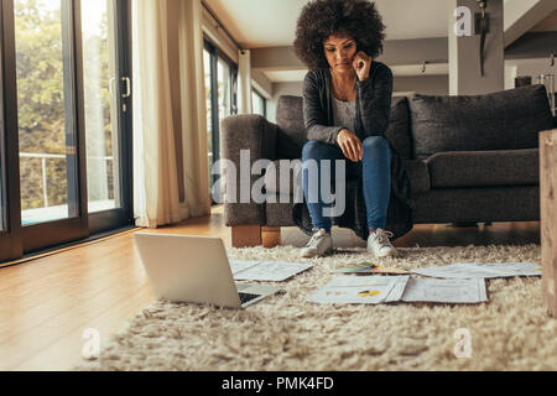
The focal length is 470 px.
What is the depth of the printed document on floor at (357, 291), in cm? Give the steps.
Edges: (312, 292), (404, 292)
Actual span: about 23.2 cm
Apparent span = 404 - 312 = 92 px
Depth = focal length * actual span / apparent span = 470 * 23.2 / 92 = 118.5 cm
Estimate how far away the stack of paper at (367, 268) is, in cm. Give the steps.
Edges: (332, 270), (410, 271)
Actual span: about 23.4 cm
Apparent span = sqrt((410 - 332)^2 + (271 - 270)^2) = 78 px
Depth = focal length * actual span / apparent span = 470 * 23.4 / 78 = 141.0 cm
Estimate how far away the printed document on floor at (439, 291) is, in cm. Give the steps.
Edges: (403, 291), (488, 293)
Actual span: about 20.4 cm
Apparent span = sqrt((488 - 403)^2 + (293 - 291)^2) = 85 px
Depth = focal length * actual span / apparent span = 470 * 20.4 / 85 = 112.8 cm
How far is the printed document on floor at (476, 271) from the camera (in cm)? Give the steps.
Edges: (411, 271), (541, 269)
Actual span: about 38.1 cm
Apparent span = sqrt((541 - 411)^2 + (271 - 269)^2) = 130 px
Depth = focal length * actual span / apparent span = 470 * 38.1 / 130 = 137.7 cm
